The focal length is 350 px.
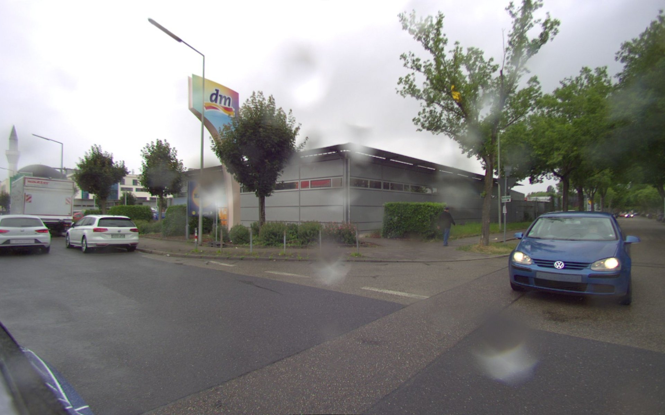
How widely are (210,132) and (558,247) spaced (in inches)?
698

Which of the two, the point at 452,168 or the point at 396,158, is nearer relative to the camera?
the point at 396,158

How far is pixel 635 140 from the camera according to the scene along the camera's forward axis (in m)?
21.9

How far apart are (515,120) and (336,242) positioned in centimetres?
878

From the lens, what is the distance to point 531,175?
1309 inches

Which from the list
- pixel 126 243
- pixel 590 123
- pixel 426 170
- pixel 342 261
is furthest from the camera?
pixel 426 170

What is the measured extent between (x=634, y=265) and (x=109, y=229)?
15.1m

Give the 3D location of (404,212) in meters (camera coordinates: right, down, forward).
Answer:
(3.72, 0.29, 16.78)

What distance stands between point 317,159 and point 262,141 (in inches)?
274

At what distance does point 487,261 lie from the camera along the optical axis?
1037 cm

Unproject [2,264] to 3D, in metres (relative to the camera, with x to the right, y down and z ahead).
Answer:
(-9.32, 1.63, 9.92)

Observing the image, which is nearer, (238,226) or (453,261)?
(453,261)

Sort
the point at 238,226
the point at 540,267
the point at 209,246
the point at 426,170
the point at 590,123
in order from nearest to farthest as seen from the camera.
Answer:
1. the point at 540,267
2. the point at 209,246
3. the point at 238,226
4. the point at 590,123
5. the point at 426,170

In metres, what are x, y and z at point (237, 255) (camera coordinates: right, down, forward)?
(-3.05, 1.62, 11.71)

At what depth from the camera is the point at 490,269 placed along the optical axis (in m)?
8.73

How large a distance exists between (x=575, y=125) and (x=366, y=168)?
1486cm

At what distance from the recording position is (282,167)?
16.3 m

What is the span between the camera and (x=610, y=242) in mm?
5463

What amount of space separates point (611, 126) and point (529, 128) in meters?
8.54

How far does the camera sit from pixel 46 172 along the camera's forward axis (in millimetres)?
21561

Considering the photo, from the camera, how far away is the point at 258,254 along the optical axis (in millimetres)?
11965

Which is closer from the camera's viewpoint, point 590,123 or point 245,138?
point 245,138

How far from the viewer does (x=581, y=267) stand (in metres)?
5.22
